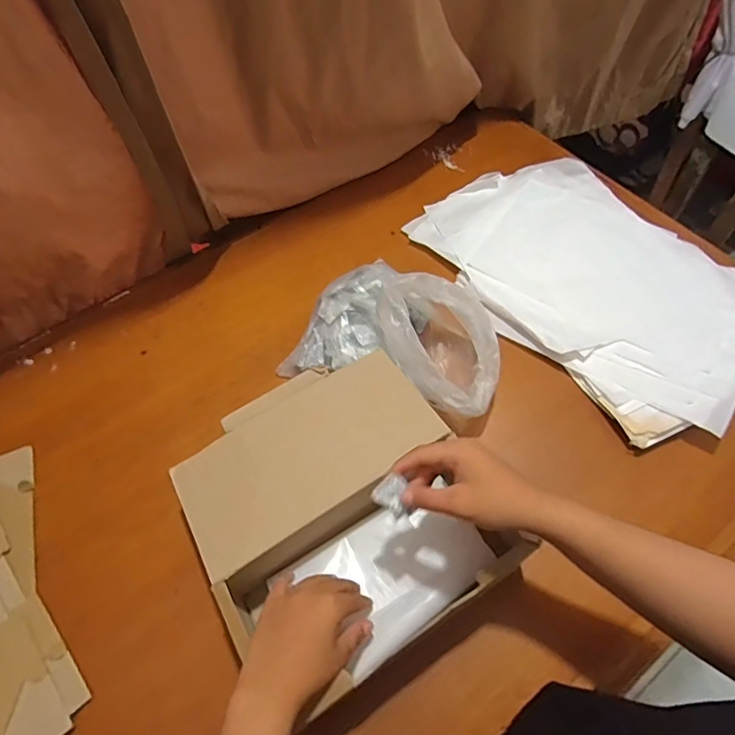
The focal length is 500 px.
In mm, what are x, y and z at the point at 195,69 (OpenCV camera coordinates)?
(-205, -355, 595)

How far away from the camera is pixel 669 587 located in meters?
0.348

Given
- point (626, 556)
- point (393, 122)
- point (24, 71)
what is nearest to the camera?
point (626, 556)

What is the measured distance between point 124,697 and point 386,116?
80.4 cm

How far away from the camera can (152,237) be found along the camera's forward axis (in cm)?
73.8

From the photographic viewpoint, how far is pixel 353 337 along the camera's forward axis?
0.637m

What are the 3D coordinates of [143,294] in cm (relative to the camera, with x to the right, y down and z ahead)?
(-34.5, -11.4, 77.9)

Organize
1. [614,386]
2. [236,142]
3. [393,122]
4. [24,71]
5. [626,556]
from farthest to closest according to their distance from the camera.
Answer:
[393,122], [236,142], [614,386], [24,71], [626,556]

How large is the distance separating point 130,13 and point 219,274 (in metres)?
0.347

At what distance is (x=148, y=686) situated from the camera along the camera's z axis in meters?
0.514

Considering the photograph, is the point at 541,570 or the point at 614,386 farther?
the point at 614,386

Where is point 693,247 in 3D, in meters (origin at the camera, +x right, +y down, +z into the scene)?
(0.481, -0.177, 0.717)

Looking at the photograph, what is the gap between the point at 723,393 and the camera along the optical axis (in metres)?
0.590

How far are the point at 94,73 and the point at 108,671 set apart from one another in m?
0.611

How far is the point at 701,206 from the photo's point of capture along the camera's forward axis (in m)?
1.486

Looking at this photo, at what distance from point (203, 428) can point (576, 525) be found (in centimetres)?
45.8

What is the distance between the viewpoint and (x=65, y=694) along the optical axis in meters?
0.508

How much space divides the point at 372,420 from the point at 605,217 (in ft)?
1.654

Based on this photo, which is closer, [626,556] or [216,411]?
[626,556]

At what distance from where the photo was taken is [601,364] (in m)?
0.632

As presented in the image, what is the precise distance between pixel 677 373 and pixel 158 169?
0.701 metres

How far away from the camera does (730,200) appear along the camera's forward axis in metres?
1.416

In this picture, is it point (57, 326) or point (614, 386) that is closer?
point (614, 386)
